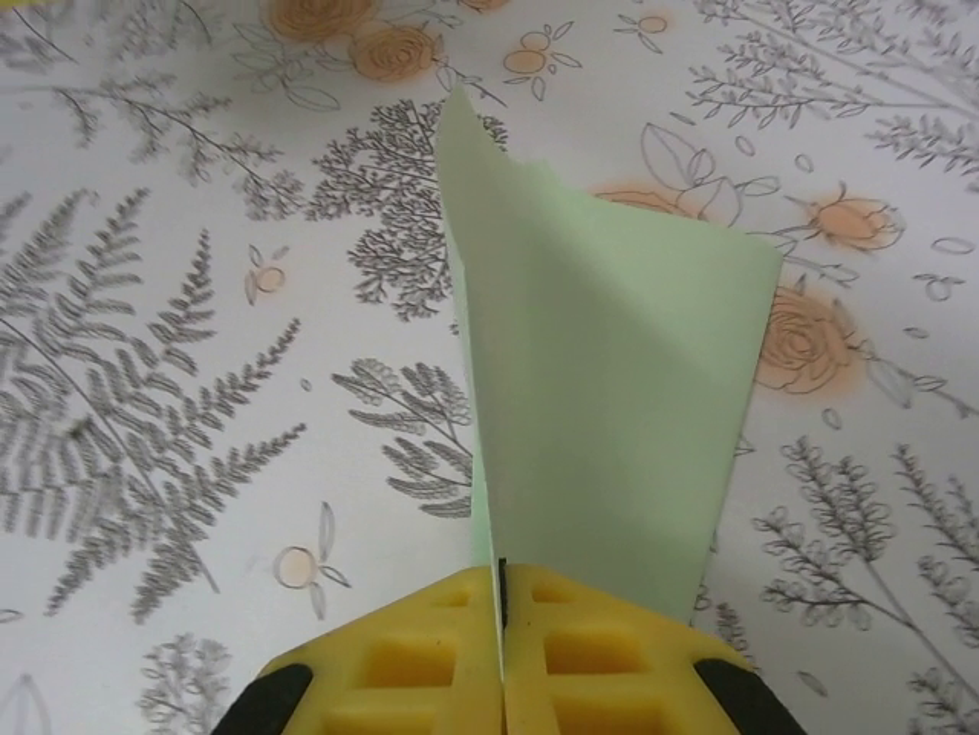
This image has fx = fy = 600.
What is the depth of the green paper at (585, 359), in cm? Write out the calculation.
Real size ≈ 6.4 cm
Edge pixels: (461, 328), (747, 400)
Size in pixels = √((747 - 461)² + (400 - 328)²) = 295 px
Depth = focal length × real size / size in pixels = 600 × 6.4 / 295 = 13.0 cm
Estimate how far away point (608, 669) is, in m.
0.07
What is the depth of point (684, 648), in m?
0.07
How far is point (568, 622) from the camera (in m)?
0.07
